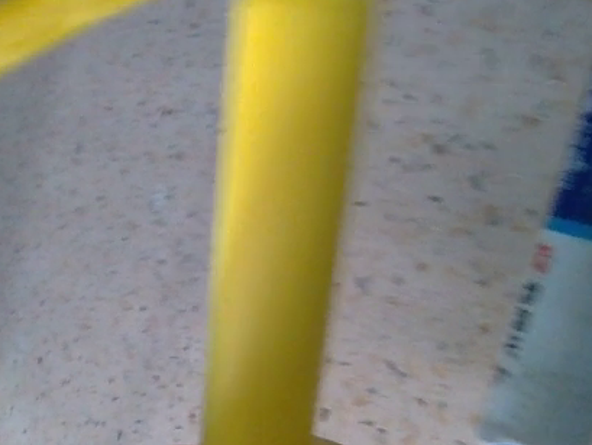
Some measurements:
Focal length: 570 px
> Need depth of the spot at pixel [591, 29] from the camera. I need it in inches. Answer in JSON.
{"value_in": 4.8}
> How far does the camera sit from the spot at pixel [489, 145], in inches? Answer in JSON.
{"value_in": 5.2}
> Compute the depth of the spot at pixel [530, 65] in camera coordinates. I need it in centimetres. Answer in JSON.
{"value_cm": 12.8}
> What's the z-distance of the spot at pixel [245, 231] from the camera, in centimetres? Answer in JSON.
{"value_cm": 7.0}
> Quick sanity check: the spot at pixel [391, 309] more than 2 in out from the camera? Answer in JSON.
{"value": true}
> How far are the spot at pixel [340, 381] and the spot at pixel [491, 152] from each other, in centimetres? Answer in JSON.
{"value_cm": 6.9}
